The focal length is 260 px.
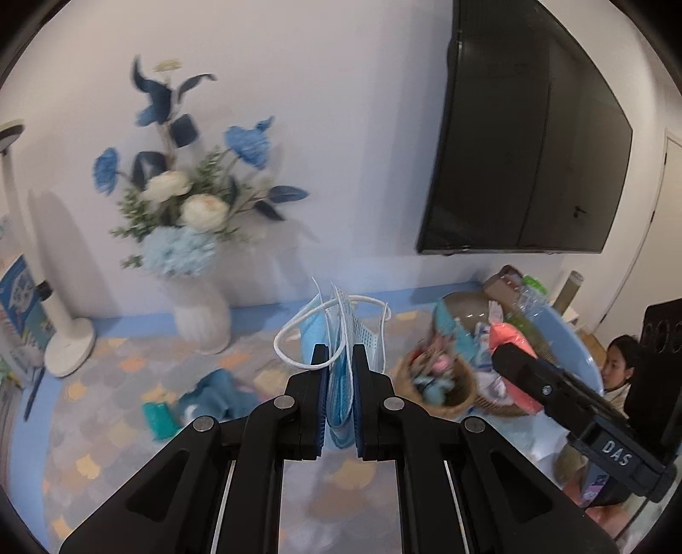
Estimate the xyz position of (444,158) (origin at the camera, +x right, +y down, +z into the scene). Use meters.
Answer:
(0.141, -0.168, 0.305)

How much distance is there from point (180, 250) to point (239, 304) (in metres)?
0.237

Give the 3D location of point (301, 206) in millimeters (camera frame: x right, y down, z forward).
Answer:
(-61, -123, 404)

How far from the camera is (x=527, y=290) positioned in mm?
478

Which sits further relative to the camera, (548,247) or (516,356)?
(548,247)

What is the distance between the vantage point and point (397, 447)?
0.062 metres

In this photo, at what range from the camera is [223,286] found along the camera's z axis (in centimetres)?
44.6

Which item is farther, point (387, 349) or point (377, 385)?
point (387, 349)

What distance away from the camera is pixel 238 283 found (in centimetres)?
45.3

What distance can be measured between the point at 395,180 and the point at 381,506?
47.8 cm

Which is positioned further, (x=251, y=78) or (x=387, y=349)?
(x=387, y=349)

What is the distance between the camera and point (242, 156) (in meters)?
0.251

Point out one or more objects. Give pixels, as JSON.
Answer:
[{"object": "patterned mat", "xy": [127, 430]}]

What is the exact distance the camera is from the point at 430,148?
0.393 m

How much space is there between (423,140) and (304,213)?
0.239 meters

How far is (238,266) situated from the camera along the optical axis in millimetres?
434

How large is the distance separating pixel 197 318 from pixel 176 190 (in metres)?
0.177

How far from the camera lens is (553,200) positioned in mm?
399
